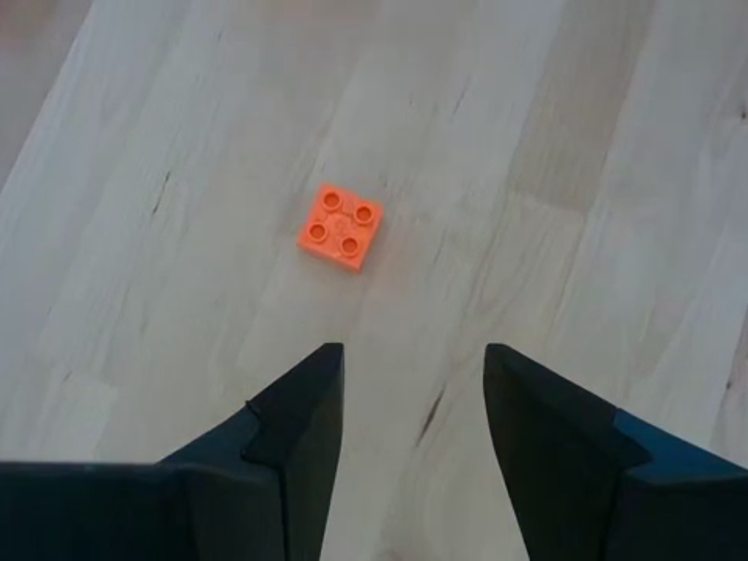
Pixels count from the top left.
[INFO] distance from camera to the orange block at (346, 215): 9 inches
